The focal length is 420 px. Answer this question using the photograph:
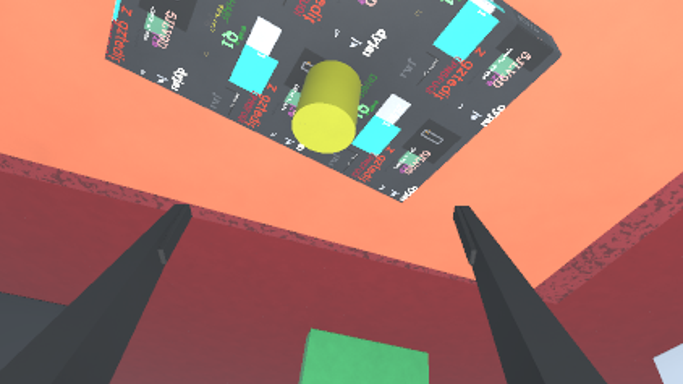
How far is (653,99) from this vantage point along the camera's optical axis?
278mm

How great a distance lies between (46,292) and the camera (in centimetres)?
208.9

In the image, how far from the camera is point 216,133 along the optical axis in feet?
1.136

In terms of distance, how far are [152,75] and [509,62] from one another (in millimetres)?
230

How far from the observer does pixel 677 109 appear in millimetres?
282

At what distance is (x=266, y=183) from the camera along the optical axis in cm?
38.5

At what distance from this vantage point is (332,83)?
9.44 inches

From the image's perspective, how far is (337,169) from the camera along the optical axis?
0.327 meters

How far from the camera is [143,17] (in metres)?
0.250

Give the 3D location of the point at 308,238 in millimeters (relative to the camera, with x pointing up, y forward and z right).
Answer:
(-47, 441, -34)

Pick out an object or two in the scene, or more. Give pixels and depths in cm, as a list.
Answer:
- cylinder (327,107): 22.8 cm

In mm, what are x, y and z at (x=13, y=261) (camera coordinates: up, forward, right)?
(-291, 1901, -1417)
